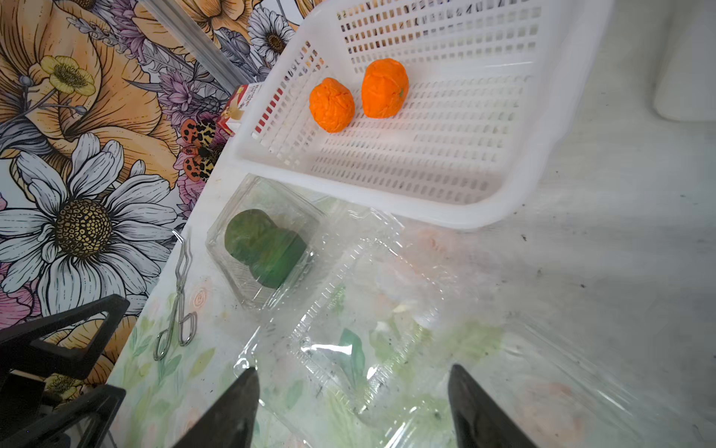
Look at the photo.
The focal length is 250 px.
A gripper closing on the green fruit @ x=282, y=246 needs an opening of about 2.1 in.
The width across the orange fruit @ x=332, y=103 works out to 2.5 in.
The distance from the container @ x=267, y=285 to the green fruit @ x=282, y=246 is 1.9 in.
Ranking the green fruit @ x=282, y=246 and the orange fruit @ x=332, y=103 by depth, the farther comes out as the orange fruit.
